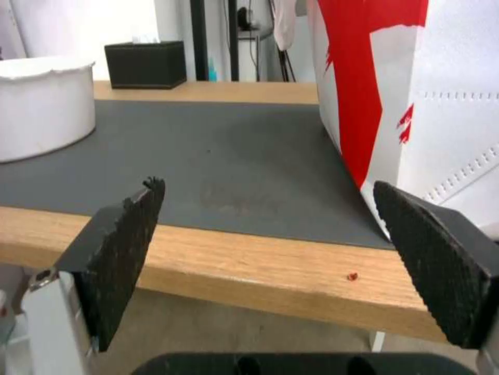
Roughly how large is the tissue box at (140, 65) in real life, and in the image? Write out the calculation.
Actual size ≈ 23.2 cm
Opposite edges: (108, 66), (185, 64)
Size in pixels = √((185 - 108)² + (66 - 64)²) = 77 px
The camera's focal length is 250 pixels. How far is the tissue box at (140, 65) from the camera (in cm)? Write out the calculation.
Depth = focal length · actual size / size in pixels = 250 · 23.2 / 77 = 75.3 cm
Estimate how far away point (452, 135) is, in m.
0.208
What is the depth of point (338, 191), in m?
0.318
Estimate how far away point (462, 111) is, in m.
0.201
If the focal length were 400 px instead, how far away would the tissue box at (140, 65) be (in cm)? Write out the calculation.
Depth = focal length · actual size / size in pixels = 400 · 23.2 / 77 = 120.5 cm
